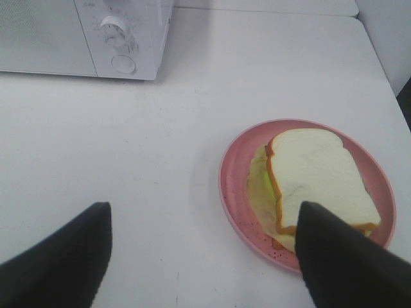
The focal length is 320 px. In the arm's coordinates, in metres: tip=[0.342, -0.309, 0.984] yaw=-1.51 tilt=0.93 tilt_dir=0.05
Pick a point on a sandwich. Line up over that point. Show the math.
Sandwich: pixel (315, 180)
Where the gripper would land: (195, 305)
Offset right in the image ~ 0.136 m
Offset up in the image ~ 0.123 m
Image right, in the arm's axes = (cos(yaw), sin(yaw)) = (cos(-1.51), sin(-1.51)) = (0.061, -0.998)
Image up, in the arm's axes = (-sin(yaw), cos(yaw)) = (0.998, 0.061)
Move = offset right * image right + offset up * image up = 0.136 * (0.061, -0.998) + 0.123 * (0.998, 0.061) = (0.131, -0.128) m
Goal = tip + move = (0.342, -0.309) + (0.131, -0.128) = (0.473, -0.437) m
Length of the move = sqrt(0.131**2 + (-0.128)**2) = 0.183 m
Lined up already (within 0.02 m)? 0.183 >= 0.02, so no
